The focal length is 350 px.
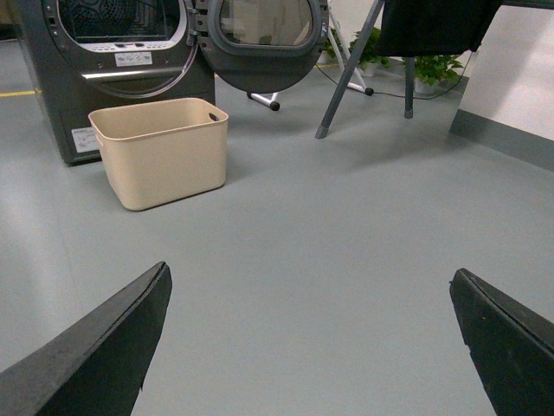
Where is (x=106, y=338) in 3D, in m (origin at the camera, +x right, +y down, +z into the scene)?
(-0.034, 0.025, 0.069)

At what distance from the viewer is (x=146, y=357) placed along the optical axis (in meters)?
0.09

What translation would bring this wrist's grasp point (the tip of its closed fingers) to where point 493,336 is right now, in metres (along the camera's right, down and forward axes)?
(0.042, 0.012, -0.019)

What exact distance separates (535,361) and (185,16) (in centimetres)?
133.6

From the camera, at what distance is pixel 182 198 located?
1086 mm

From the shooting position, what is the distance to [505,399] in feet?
0.26

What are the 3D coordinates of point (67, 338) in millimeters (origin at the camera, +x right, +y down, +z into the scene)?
(-42, 25, 69)

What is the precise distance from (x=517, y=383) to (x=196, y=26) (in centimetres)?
131.6

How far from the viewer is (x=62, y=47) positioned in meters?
1.00

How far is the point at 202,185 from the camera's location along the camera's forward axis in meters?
1.09

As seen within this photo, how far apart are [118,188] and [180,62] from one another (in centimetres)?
50.6

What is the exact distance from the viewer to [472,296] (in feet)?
0.29

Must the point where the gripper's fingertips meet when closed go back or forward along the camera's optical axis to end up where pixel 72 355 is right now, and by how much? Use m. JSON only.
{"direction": "back", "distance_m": 0.038}

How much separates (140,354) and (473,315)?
0.09 m

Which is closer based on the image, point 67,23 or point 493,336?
point 493,336

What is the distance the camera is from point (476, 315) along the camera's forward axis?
8.8 centimetres

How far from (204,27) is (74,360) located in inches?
50.93

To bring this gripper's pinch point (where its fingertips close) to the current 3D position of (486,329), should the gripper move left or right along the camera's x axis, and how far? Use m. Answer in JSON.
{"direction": "right", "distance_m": 0.042}

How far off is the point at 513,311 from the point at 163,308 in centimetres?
8.7

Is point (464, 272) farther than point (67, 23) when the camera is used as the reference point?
No

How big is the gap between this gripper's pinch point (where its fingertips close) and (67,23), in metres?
1.30

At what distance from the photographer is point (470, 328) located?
89 millimetres

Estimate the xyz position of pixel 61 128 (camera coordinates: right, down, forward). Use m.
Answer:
(-0.685, -0.268, 1.088)

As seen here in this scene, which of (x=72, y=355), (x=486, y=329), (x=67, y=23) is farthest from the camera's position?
(x=67, y=23)

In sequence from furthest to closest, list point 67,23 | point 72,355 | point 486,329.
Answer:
point 67,23 > point 486,329 > point 72,355

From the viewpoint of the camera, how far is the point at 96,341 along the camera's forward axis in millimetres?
68
